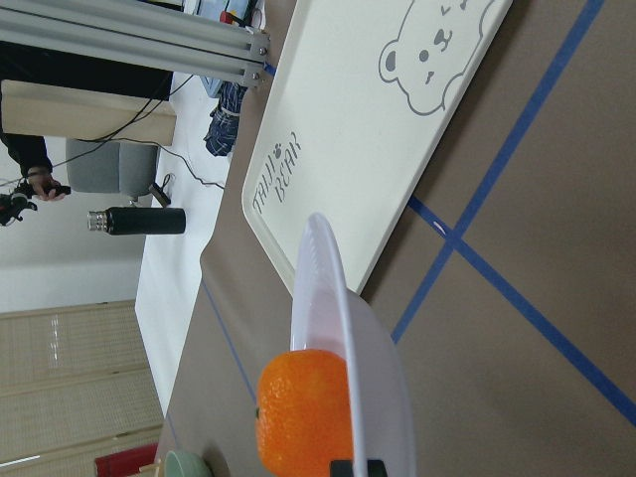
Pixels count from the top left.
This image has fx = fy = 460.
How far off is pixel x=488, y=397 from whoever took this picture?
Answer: 327mm
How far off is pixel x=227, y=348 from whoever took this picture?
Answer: 720mm
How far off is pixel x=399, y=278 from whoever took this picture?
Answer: 403mm
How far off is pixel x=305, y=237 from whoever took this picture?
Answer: 292mm
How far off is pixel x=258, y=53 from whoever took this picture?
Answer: 580mm
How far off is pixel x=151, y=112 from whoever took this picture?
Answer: 1218mm
